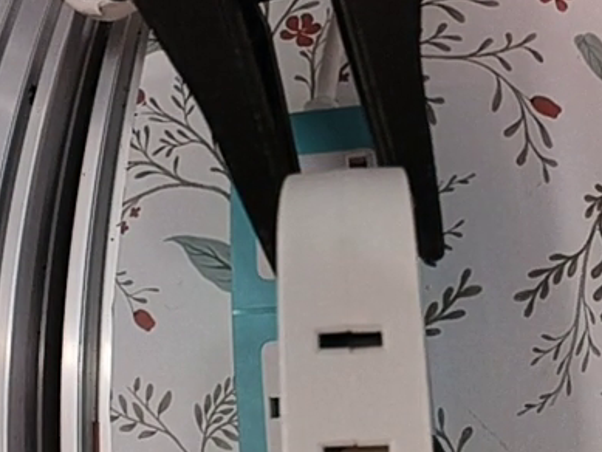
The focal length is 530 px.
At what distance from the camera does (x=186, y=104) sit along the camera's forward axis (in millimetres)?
192

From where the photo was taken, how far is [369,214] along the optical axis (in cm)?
6.3

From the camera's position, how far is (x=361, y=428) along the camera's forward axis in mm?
53

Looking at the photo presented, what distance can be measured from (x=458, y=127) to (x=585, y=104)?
0.05 m

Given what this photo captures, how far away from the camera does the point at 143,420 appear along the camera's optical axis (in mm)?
160

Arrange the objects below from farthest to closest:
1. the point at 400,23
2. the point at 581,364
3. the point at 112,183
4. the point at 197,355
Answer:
the point at 112,183 → the point at 197,355 → the point at 581,364 → the point at 400,23

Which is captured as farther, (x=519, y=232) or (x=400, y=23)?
(x=519, y=232)

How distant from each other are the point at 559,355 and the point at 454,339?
0.03 m

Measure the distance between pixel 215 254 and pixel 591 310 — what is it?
0.12 metres

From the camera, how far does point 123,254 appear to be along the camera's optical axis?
0.581 ft

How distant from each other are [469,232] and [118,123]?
5.62 inches

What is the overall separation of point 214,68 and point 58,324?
156mm

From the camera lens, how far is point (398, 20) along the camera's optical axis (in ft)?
0.24

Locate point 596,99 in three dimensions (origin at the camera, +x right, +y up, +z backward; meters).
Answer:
(0.105, 0.044, -0.165)

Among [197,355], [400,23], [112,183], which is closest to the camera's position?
[400,23]

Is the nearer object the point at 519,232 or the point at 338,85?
the point at 519,232

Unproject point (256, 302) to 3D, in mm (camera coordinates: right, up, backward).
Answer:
(-10, -16, -113)

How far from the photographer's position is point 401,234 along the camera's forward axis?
0.06 meters

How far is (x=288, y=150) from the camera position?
87mm

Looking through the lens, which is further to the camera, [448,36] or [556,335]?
[448,36]

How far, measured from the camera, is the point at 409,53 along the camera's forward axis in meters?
0.07

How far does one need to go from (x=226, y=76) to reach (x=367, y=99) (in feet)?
0.07

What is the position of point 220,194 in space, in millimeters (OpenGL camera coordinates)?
(-27, 11, -179)
